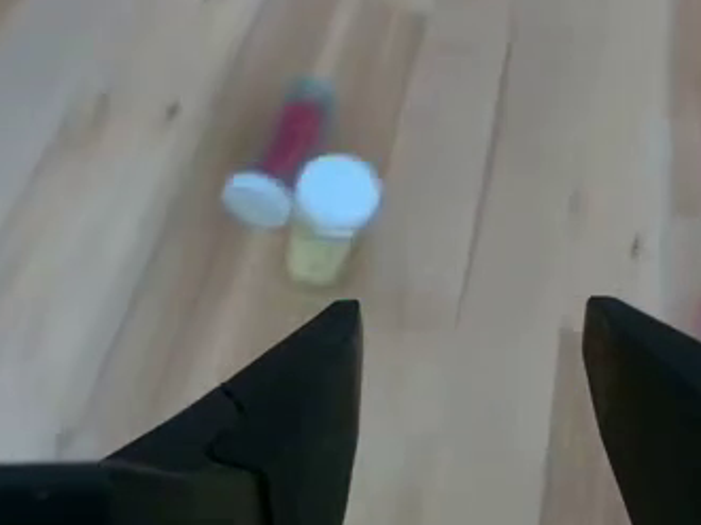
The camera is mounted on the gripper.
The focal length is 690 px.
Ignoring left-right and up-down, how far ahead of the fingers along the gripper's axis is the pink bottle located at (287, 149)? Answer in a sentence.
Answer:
Moving straight along its axis, the tool tip reaches the level of the pink bottle located at (287, 149) after 17.1 cm.
